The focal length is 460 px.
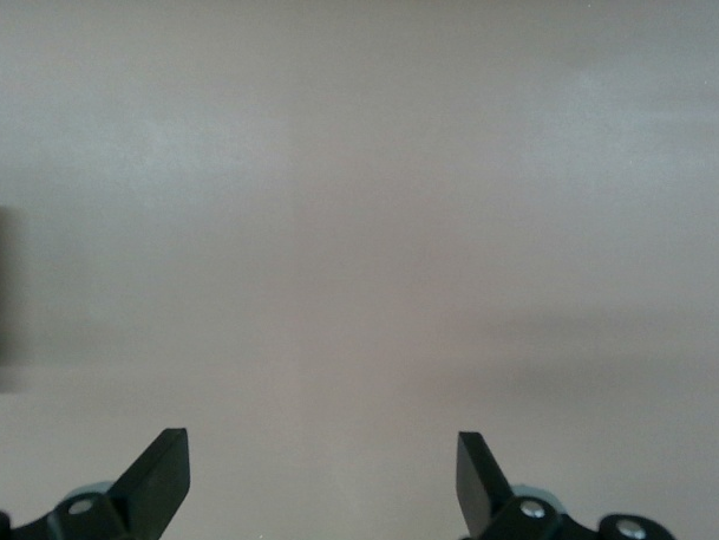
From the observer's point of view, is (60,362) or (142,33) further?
(60,362)

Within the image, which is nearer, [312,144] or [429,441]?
[312,144]

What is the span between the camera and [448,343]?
0.603m

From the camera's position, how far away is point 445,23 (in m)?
0.553

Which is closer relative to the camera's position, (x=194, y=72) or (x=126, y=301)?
(x=194, y=72)

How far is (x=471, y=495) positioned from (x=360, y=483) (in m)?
0.551

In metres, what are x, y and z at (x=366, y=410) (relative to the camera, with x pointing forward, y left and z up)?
(0.616, -0.010, -0.190)

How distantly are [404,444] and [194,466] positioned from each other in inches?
11.56

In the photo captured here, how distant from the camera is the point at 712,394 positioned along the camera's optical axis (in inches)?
23.98

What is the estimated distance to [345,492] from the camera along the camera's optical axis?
0.631m

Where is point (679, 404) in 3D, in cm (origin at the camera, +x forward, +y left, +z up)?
(61.2, -43.3, -18.3)

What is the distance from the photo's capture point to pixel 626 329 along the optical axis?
1.965ft

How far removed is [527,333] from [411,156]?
27.6cm

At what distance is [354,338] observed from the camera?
60.3 centimetres

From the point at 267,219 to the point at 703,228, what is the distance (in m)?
0.558

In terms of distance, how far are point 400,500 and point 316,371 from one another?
0.723ft

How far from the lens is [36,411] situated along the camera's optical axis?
0.620 m

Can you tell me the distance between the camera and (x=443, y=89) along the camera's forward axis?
0.563m

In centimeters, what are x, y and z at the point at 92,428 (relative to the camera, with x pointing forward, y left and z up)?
(62.2, 36.9, -21.9)

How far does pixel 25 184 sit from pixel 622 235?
76.9cm

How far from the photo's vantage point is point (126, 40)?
0.558m
